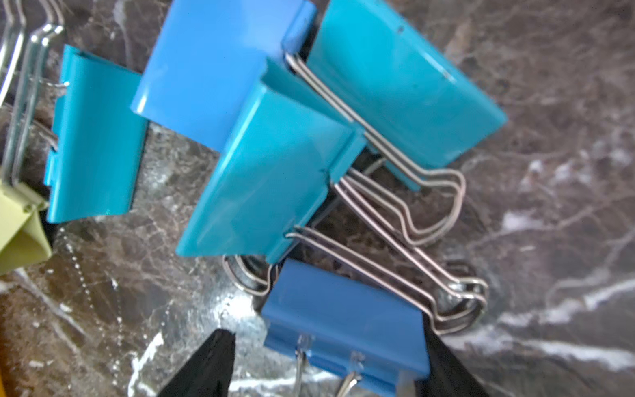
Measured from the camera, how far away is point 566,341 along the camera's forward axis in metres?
0.093

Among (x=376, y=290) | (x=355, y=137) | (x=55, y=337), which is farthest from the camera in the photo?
(x=55, y=337)

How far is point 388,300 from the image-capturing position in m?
0.093

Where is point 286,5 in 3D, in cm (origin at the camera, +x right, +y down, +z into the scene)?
(-0.8, -4.9, 7.2)

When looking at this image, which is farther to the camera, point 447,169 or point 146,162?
point 146,162

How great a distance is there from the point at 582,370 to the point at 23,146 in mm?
215

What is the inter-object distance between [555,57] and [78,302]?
0.201m

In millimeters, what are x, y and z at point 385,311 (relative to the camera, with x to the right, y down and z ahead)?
(22, 34, 90)

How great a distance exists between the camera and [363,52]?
0.069 meters

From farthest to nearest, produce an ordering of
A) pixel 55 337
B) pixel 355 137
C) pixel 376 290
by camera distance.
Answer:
1. pixel 55 337
2. pixel 376 290
3. pixel 355 137

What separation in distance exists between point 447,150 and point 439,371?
5.6 cm

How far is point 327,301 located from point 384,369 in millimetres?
25

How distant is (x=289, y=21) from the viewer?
0.074 meters

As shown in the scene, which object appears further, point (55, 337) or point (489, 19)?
point (55, 337)

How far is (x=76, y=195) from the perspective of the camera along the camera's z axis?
0.298 feet

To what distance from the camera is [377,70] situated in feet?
0.230

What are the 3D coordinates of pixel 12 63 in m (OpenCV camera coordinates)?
(-0.114, -0.047, 0.101)

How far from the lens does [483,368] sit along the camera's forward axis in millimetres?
100

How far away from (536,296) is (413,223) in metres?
0.046

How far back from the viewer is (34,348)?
134 millimetres

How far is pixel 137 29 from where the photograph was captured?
0.097m

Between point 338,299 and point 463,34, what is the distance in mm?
86
